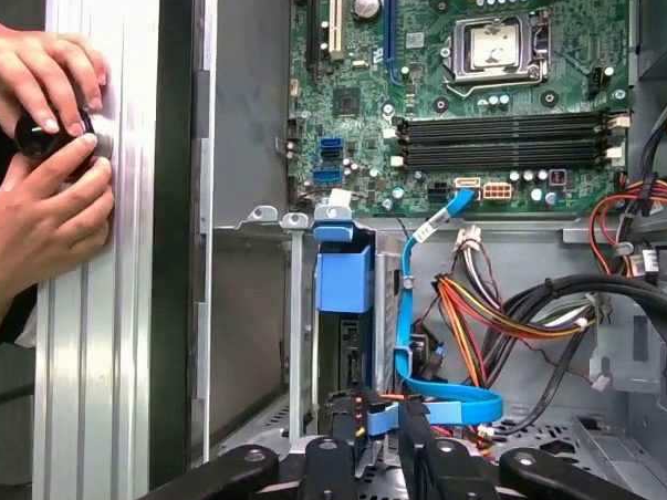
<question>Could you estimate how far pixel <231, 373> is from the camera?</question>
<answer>260 mm</answer>
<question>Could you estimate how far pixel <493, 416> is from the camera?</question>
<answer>172 mm</answer>
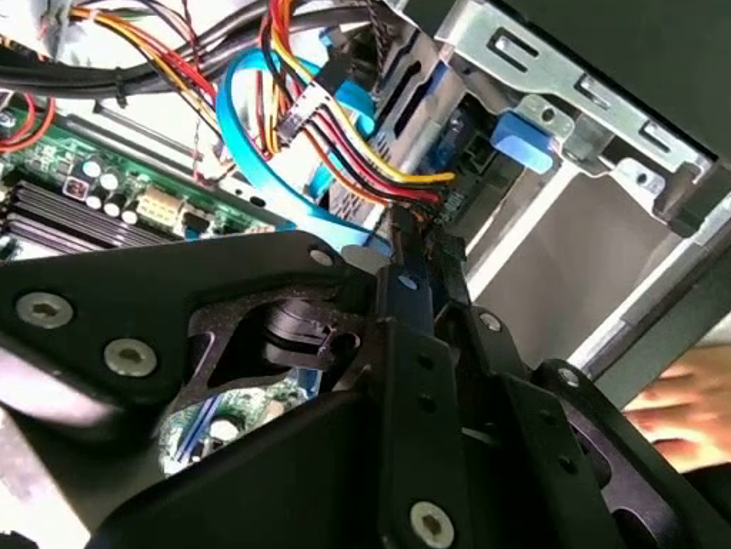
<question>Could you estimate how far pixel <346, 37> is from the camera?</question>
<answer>258 mm</answer>
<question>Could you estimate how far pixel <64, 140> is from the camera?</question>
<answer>284 mm</answer>
